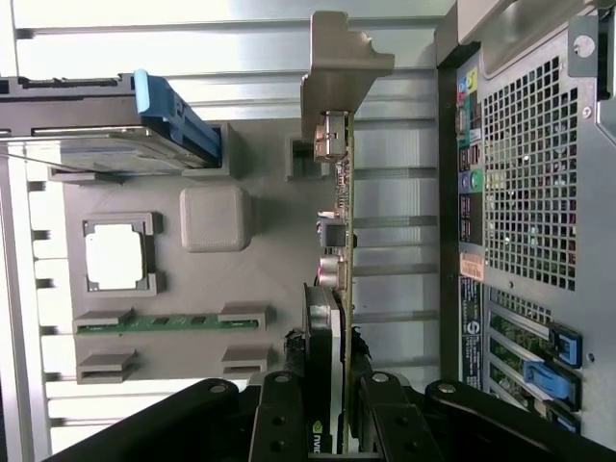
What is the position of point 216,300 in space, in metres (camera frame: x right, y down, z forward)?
(-0.073, 0.053, 0.305)

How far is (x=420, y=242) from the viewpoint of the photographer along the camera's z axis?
309mm

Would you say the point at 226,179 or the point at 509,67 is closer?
the point at 509,67

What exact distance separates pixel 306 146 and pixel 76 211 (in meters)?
0.190

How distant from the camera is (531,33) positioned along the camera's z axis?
7.71 inches

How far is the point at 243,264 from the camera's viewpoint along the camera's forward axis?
304 millimetres

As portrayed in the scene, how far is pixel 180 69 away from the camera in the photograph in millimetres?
300

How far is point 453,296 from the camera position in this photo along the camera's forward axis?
298 mm

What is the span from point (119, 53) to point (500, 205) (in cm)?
30.4

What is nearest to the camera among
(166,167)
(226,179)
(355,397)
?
(355,397)

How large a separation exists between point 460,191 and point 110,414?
1.115ft

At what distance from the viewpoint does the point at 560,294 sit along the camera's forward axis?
0.179 metres

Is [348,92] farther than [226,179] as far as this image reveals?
No

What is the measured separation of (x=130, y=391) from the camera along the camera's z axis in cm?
31.5

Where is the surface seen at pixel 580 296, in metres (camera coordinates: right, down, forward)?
(0.121, 0.027, 0.166)

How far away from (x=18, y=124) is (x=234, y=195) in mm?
90

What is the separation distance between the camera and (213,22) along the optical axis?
297 mm

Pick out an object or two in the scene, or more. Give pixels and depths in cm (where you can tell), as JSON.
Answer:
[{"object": "holder tray", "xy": [269, 279], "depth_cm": 30.5}, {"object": "gpu", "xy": [339, 220]}]
